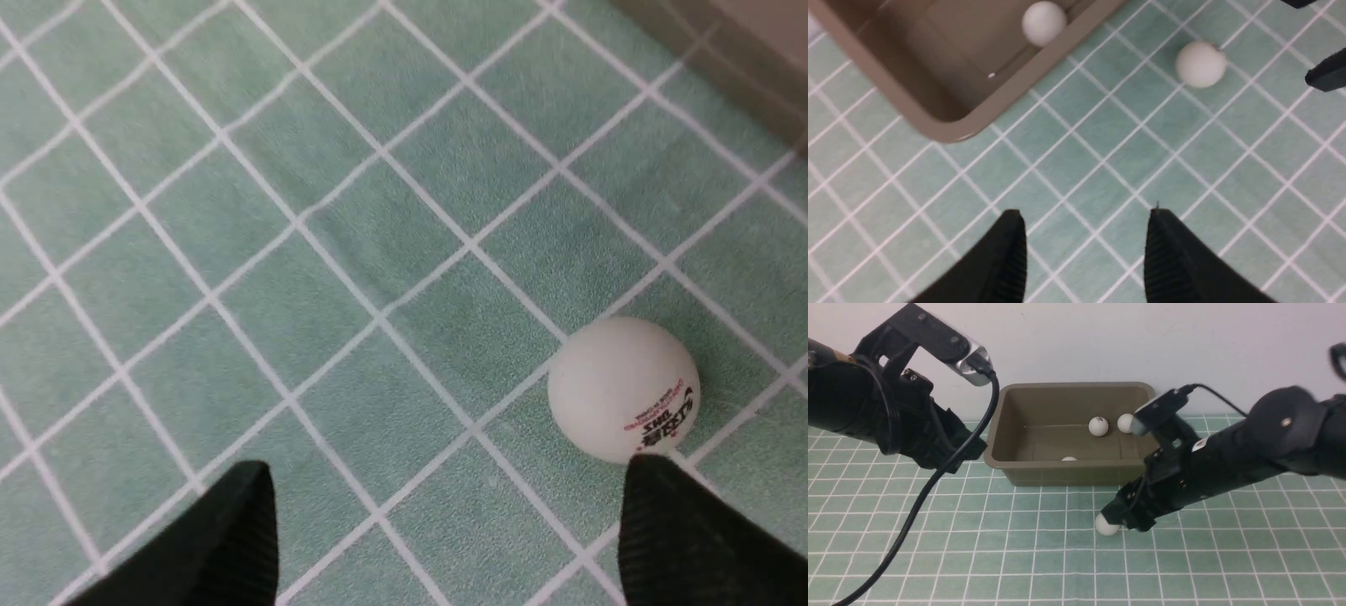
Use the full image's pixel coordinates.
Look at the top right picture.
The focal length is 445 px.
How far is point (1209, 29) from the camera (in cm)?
40.2
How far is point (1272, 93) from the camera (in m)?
0.382
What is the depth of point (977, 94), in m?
0.396
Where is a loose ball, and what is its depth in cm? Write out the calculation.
Location: (1200, 64)
Edges: (1183, 47), (1217, 81)
Size in pixels = sqrt((1217 - 1183)^2 + (81 - 47)^2) = 48 px
Physical size: about 3.9 cm
Distance = focal length * physical size / size in pixels = 445 * 3.9 / 48 = 36.2 cm
